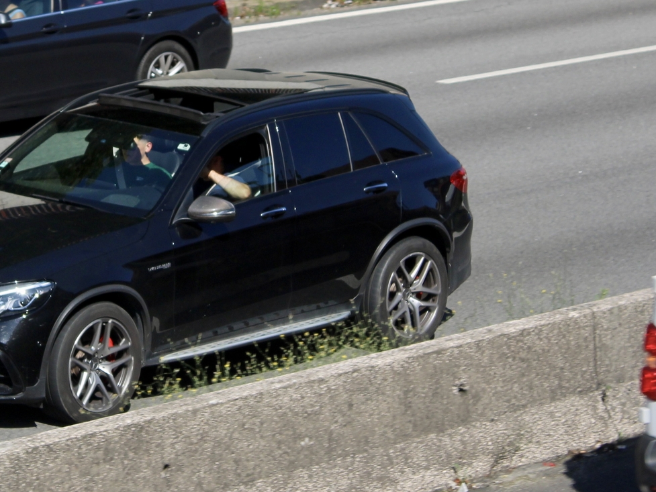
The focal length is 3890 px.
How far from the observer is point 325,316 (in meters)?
22.2

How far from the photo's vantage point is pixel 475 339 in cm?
1938

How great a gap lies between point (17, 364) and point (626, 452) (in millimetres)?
3289

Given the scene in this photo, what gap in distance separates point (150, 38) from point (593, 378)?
1527 centimetres

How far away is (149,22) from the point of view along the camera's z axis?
1385 inches

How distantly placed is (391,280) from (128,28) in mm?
12535

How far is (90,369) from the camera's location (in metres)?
20.0

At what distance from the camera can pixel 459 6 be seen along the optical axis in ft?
158

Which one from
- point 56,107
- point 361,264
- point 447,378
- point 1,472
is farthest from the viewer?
point 56,107

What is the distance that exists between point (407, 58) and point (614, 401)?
20.8 metres

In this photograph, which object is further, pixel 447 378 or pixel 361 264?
pixel 361 264

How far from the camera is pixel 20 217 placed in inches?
823

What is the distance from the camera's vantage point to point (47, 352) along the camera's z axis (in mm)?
19497

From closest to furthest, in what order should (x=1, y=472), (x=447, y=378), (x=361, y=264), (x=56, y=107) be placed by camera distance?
(x=1, y=472) → (x=447, y=378) → (x=361, y=264) → (x=56, y=107)

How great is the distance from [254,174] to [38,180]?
48.7 inches

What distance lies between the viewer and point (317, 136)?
73.9ft

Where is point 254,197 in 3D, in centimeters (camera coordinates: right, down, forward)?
(-41, -27, 2161)

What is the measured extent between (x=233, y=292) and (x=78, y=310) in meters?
1.63

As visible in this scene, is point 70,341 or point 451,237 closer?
point 70,341

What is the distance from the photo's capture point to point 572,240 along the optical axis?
2756 centimetres

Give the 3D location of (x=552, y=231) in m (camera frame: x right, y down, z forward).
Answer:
(1.61, -0.10, 28.06)

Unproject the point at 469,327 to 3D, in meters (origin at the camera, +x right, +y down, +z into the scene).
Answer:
(0.86, 0.50, 23.79)

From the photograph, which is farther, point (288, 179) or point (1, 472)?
point (288, 179)
